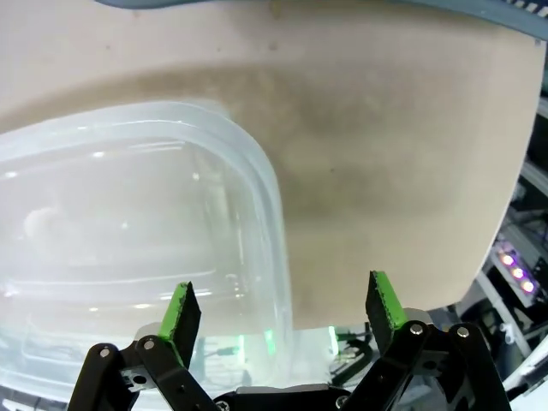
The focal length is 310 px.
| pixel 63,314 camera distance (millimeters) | 261 |
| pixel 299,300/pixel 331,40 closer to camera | pixel 331,40 |
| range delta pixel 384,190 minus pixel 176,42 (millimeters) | 67 |
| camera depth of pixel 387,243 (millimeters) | 244 |
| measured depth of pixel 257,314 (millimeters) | 277 |
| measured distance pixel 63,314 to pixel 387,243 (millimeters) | 325 |
